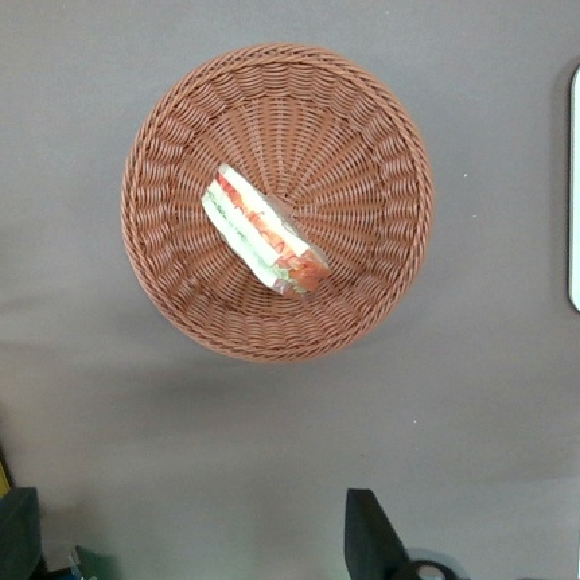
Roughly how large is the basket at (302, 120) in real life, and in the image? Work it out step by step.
Physical size ≈ 29.0 cm
Edge pixels: (277, 45), (277, 361)
Apparent size = 361 − 45 = 316 px
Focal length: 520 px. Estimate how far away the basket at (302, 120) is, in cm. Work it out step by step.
Distance = focal length × physical size / apparent size = 520 × 29.0 / 316 = 47.7 cm
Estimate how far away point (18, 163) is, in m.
0.537
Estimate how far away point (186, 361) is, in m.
0.592
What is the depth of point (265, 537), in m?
0.655
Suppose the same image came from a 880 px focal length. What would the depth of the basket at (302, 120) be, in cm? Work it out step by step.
Distance = focal length × physical size / apparent size = 880 × 29.0 / 316 = 80.8 cm
